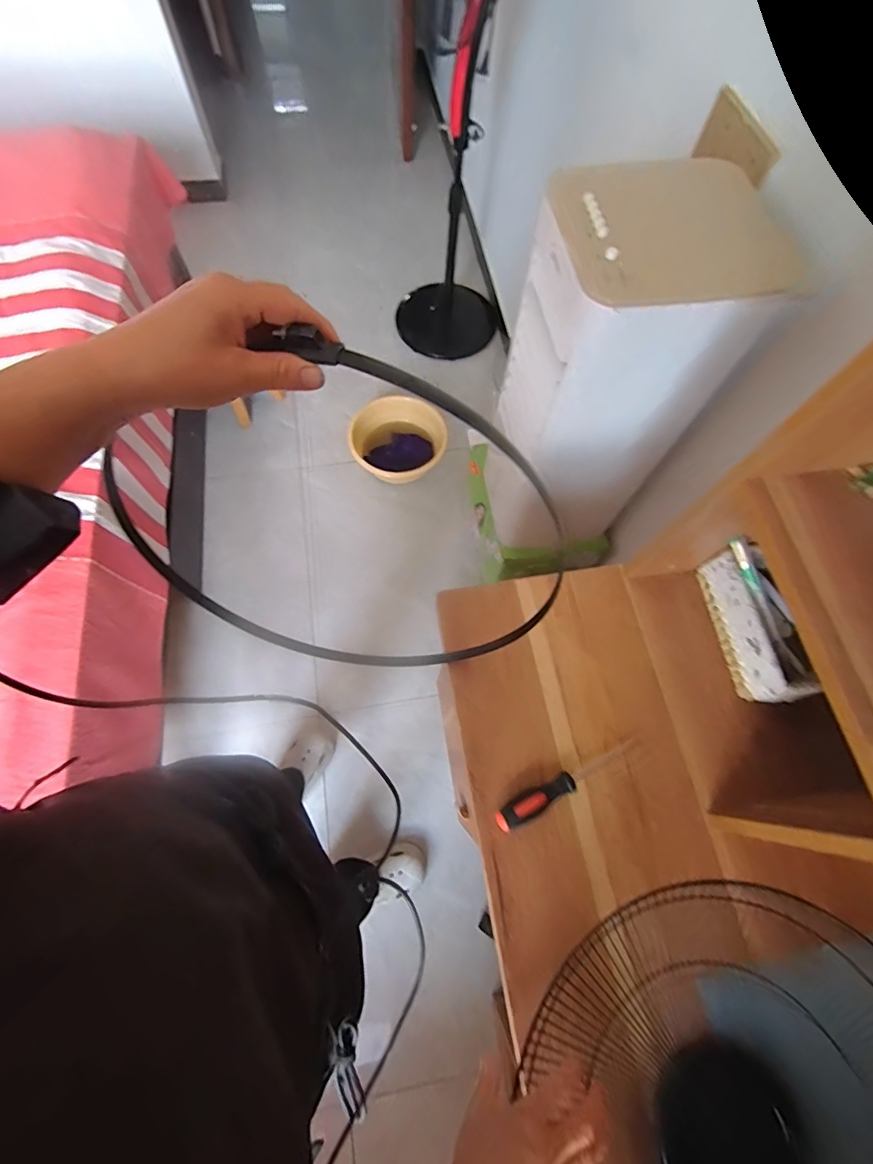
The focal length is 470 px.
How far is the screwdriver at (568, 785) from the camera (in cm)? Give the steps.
Edges: (495, 823), (638, 743)
Real size across the line of sight: about 19.0 cm
Apparent size = sqrt((638 - 495)^2 + (823 - 743)^2) = 164 px
Depth = focal length * real size / apparent size = 470 * 19.0 / 164 = 54.5 cm
